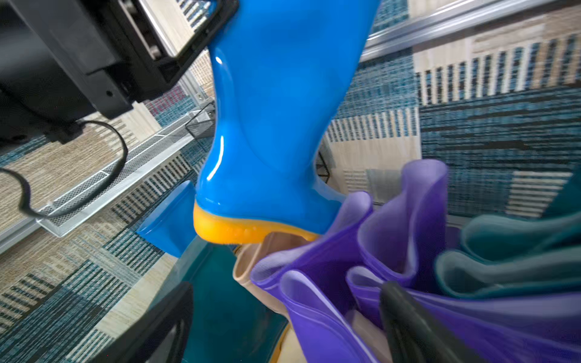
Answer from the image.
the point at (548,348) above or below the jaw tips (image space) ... below
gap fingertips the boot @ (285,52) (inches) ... 6.1
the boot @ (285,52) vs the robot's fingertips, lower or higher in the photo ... higher
